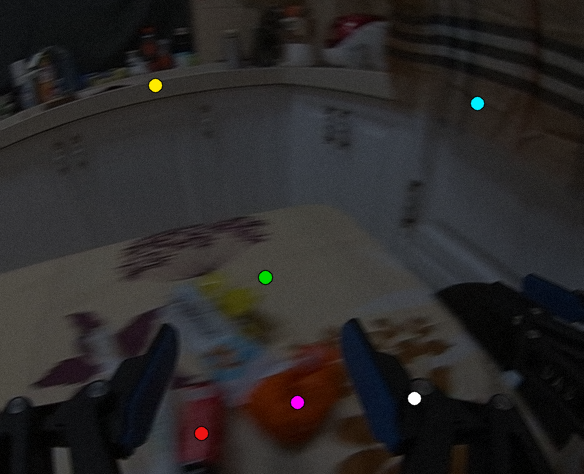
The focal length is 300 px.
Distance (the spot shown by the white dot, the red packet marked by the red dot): 11.8 centimeters
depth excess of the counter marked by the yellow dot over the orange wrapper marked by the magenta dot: 64.4 centimeters
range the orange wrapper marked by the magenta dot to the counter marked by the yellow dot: 94.7 centimeters
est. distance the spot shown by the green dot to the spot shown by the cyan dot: 42.9 centimeters
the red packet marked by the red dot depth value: 13.0 centimeters
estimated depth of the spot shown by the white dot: 7.0 centimeters
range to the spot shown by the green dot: 27.0 centimeters
